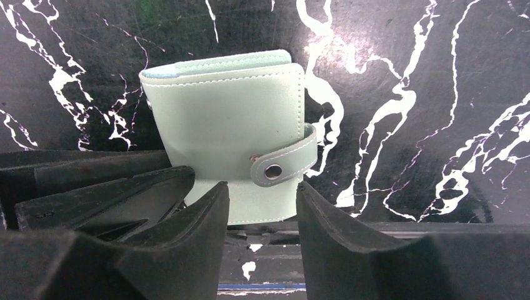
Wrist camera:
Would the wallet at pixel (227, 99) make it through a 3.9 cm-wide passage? No
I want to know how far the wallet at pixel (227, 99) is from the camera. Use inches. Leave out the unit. 5.2
